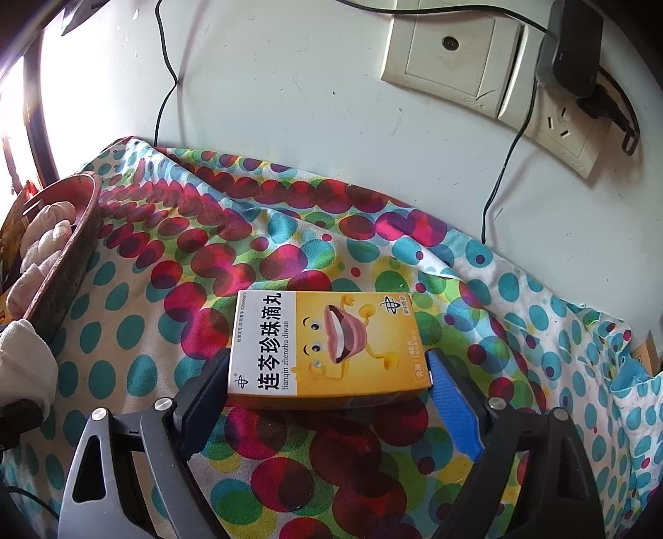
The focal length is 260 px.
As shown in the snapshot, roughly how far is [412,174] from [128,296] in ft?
0.756

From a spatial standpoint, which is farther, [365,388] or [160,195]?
[160,195]

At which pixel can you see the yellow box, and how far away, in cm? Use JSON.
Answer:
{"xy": [323, 348], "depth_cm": 10.4}

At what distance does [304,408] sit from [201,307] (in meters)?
0.086

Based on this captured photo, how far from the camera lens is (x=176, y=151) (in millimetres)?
236

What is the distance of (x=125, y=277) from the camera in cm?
14.5

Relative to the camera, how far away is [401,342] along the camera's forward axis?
4.32 inches

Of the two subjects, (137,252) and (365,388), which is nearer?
(365,388)

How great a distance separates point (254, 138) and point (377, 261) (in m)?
0.173

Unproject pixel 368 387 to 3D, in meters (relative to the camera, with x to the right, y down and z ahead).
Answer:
(0.015, 0.042, 0.096)

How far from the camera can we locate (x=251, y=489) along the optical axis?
8.3 cm

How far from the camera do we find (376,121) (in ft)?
0.540

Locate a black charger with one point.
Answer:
(572, 46)

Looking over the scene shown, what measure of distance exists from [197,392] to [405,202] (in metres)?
0.199

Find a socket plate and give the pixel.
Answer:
(489, 63)

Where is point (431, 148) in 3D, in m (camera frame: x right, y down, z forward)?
(0.075, -0.100, 0.161)

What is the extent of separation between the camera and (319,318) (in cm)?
11.3

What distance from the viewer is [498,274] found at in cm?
17.7

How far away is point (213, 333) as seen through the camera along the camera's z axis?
0.425ft

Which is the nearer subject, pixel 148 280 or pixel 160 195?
pixel 148 280
